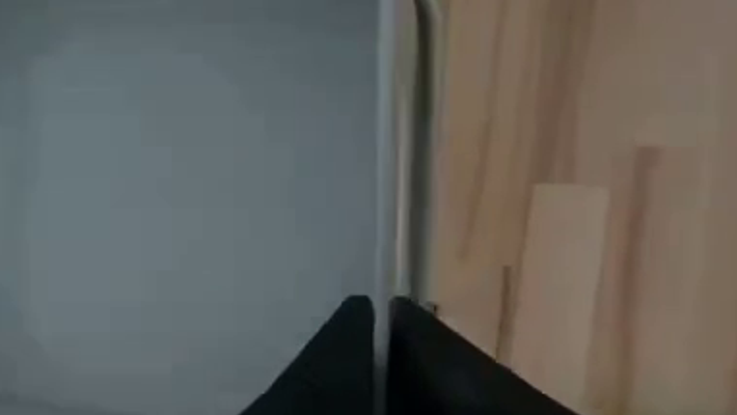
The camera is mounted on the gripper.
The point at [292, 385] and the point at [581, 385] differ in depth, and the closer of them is the point at [292, 385].
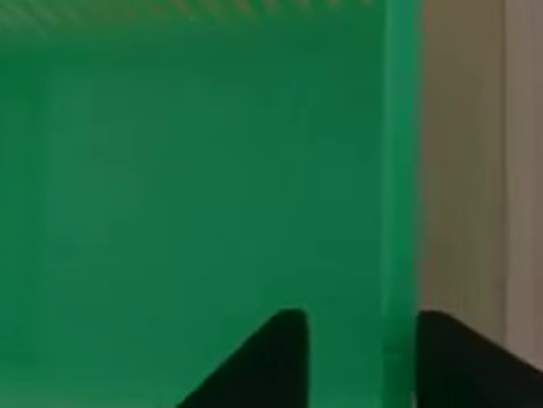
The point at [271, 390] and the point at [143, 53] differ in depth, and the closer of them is the point at [271, 390].
